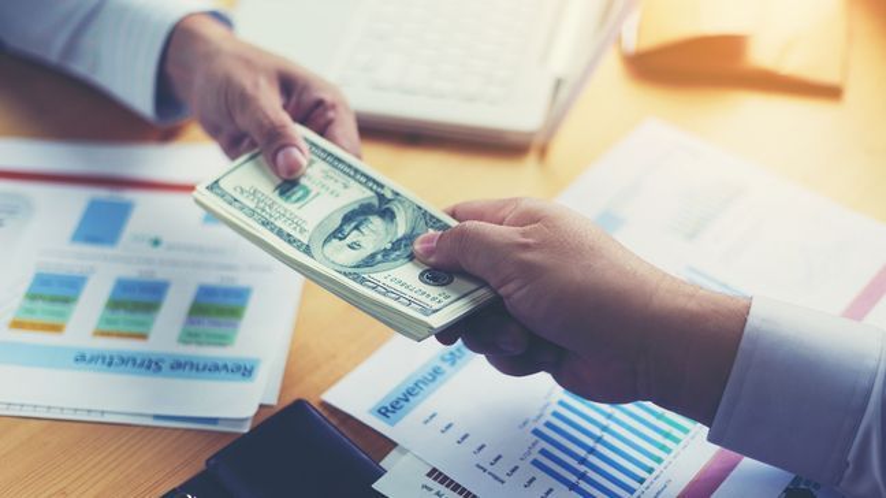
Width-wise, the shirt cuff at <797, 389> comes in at 2.8 in.
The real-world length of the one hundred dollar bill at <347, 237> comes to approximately 5.7 in.
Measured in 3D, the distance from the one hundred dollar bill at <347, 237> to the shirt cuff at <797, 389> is 9.4 in.
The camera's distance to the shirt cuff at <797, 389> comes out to 25.6 in.
